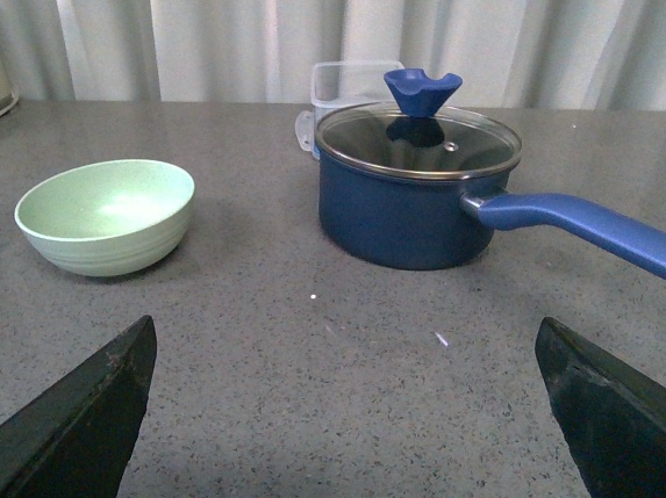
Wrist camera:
How far is it, along the gripper's heading, from the fingertips to the long handle at (630, 239)? Approx. 13.2 cm
Which direction, left or right, aligns the end effector with the long handle at (630, 239)? Right
Work out how far the green bowl at (108, 218) is from the camera's viewpoint. Approx. 42.6 cm
how far is the hand from the whole pot at (413, 196) at the finger tips Approx. 25.3 cm
Find the left/right offset of the green bowl at (108, 218) relative to the tips of the gripper. Left 18.5 cm
